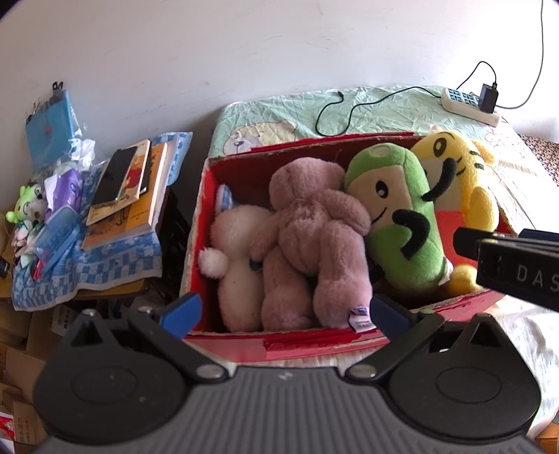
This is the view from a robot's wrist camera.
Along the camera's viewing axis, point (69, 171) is 49.7 cm out.
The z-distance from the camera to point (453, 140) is 19.3 cm.
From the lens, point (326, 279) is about 16.3 cm away.
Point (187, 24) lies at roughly 41.0 cm from the camera.
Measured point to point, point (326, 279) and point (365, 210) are 6.0 cm apart.
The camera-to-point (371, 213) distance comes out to 18.8 cm.
